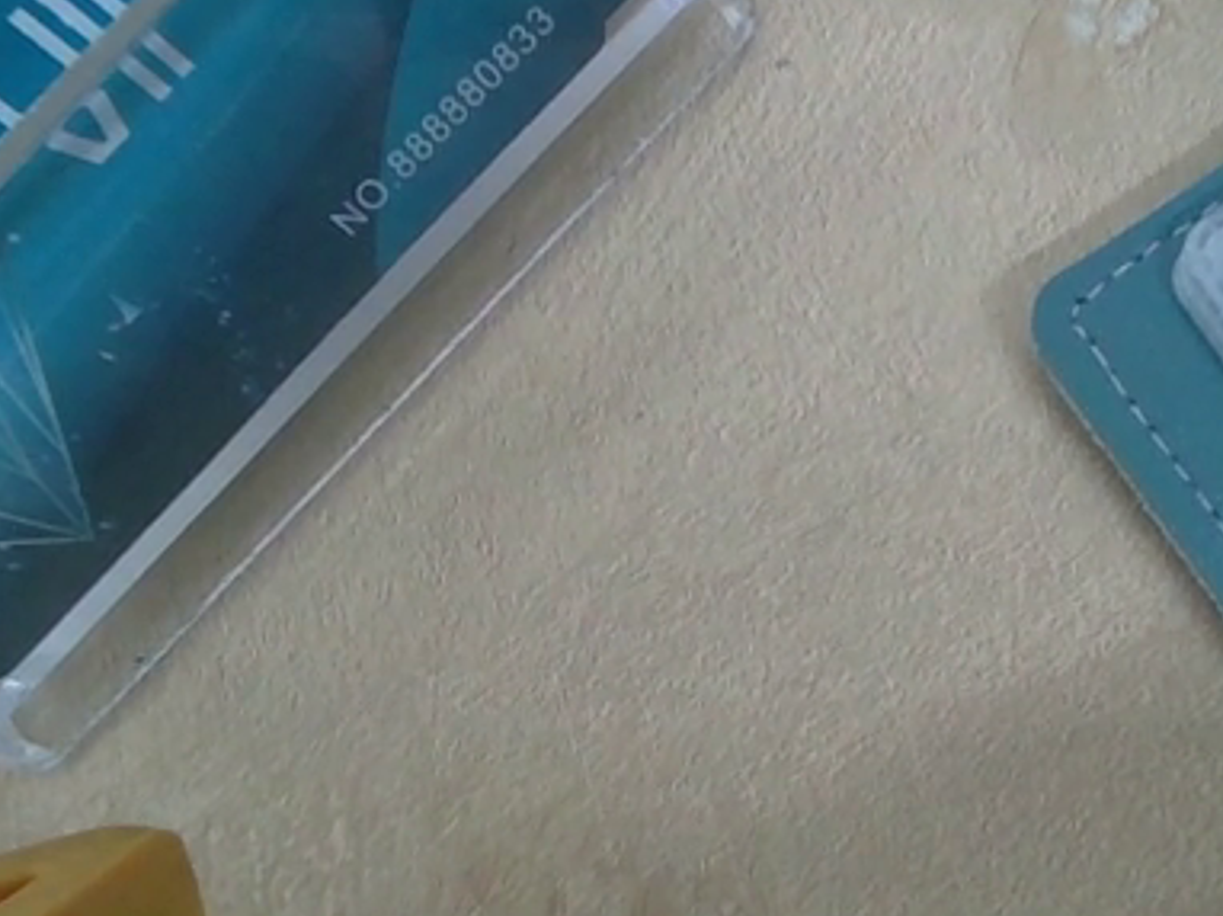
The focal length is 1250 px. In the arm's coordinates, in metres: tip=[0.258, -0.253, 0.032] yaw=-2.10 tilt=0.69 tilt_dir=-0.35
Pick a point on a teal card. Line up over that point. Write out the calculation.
Teal card: at (136, 164)
Spot straight below the gripper: (832, 841)
Gap right in the picture: about -0.053 m
Gap up in the picture: about 0.055 m
Picture right, in the arm's axes = (cos(yaw), sin(yaw)) = (cos(-2.10), sin(-2.10)) = (-0.505, -0.863)
Picture up, in the arm's axes = (-sin(yaw), cos(yaw)) = (0.863, -0.505)
Move = gap right * picture right + gap up * picture up = -0.053 * (-0.505, -0.863) + 0.055 * (0.863, -0.505) = (0.074, 0.018) m
New position = tip + move = (0.258, -0.253) + (0.074, 0.018) = (0.332, -0.235) m
Length of the move = sqrt(0.074^2 + 0.018^2) = 0.076 m
Lined up before moving (within 0.02 m)? 0.076 >= 0.02, so no
